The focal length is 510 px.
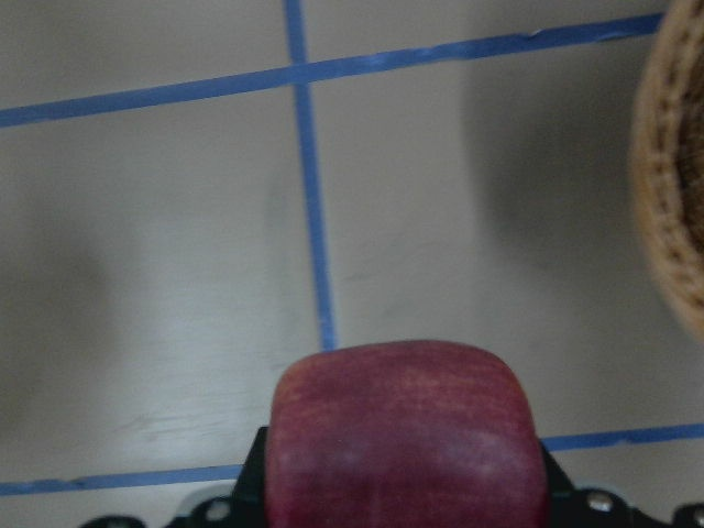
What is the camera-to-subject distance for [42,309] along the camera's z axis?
1.046 feet

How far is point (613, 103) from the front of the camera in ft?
0.92

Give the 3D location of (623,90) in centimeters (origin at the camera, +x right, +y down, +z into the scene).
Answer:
(14.7, -9.5, 27.9)

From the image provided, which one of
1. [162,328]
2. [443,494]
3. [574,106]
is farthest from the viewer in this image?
[162,328]

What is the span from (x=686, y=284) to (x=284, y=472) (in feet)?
0.65

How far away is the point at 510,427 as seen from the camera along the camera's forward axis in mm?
135

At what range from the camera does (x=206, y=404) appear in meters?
0.33

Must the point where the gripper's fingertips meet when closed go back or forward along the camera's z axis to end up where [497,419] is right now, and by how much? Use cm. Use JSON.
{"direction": "back", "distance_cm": 2.5}

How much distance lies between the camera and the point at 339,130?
0.29 metres

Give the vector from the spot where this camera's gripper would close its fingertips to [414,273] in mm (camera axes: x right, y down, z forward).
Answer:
(24, -52, 143)

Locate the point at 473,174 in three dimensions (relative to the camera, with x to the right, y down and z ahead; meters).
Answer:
(0.068, -0.051, 0.291)

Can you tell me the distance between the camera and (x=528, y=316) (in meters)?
0.30

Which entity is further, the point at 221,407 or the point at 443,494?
the point at 221,407

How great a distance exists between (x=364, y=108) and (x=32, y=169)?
0.20m

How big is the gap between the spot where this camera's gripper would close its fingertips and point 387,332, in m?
0.15

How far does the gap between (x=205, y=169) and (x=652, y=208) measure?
23.2 centimetres

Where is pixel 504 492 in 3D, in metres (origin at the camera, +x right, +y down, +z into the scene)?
(0.037, 0.056, 0.125)

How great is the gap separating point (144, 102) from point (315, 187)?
10.9 cm

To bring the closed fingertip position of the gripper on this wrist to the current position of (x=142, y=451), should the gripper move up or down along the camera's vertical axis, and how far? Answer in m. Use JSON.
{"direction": "down", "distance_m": 0.065}

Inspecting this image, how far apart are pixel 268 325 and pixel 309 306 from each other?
28mm

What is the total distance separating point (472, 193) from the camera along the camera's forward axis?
0.29 meters

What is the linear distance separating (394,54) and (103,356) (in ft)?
0.83

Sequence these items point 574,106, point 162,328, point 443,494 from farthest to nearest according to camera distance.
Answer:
point 162,328 → point 574,106 → point 443,494

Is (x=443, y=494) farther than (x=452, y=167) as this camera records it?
No

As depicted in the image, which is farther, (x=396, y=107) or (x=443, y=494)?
(x=396, y=107)

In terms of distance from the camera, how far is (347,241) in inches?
11.87

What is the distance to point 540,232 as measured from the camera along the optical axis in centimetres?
29.5
